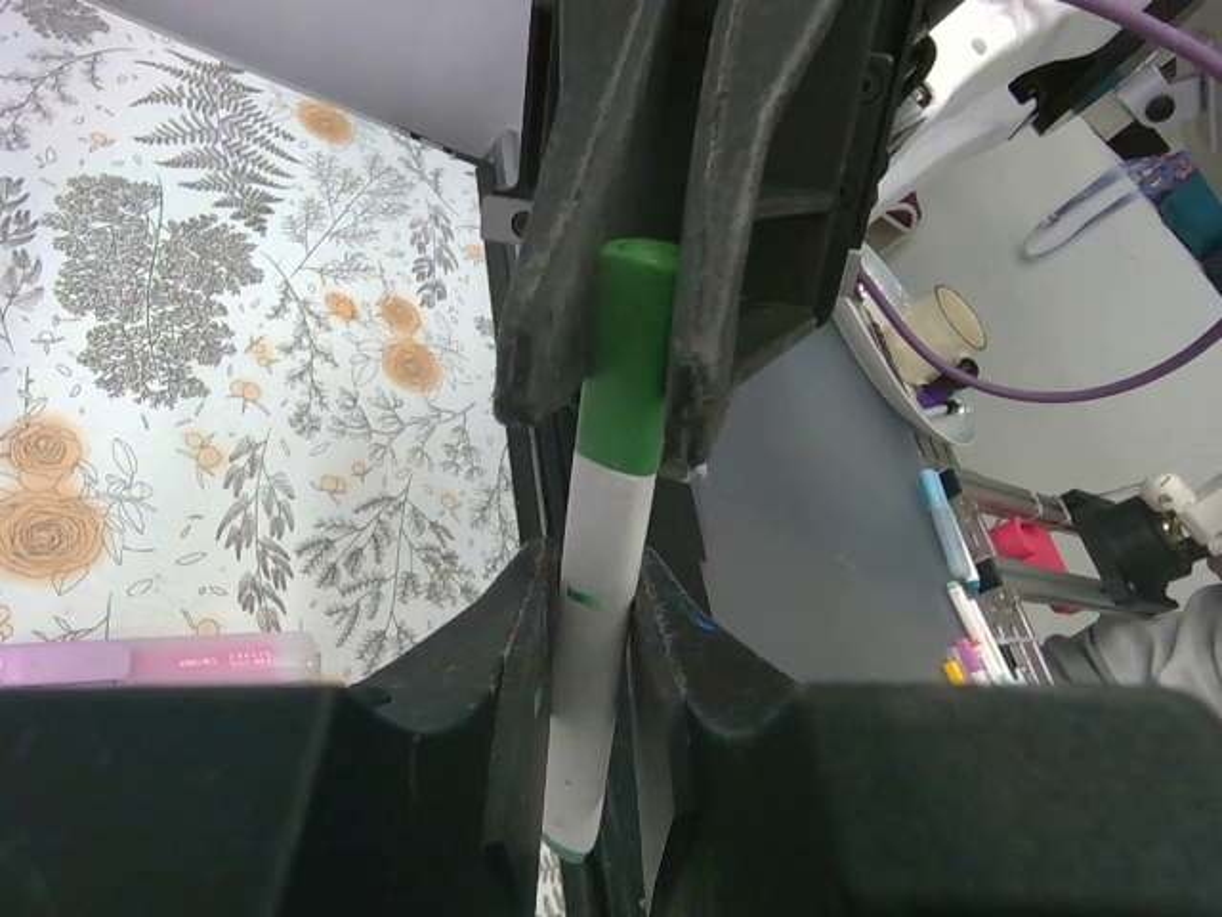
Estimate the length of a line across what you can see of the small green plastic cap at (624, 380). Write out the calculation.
True size ≈ 3.2 cm
Edge pixels: (617, 471), (637, 239)
Size in the image = √((637 - 617)² + (471 - 239)²) = 233 px
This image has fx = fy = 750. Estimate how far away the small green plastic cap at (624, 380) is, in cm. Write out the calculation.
Distance = focal length × true size / size in the image = 750 × 3.2 / 233 = 10.3 cm
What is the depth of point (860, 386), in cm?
82.6
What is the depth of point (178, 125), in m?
0.466
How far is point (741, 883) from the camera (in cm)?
4.5
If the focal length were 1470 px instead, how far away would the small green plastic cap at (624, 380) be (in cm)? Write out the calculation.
Distance = focal length × true size / size in the image = 1470 × 3.2 / 233 = 20.2 cm
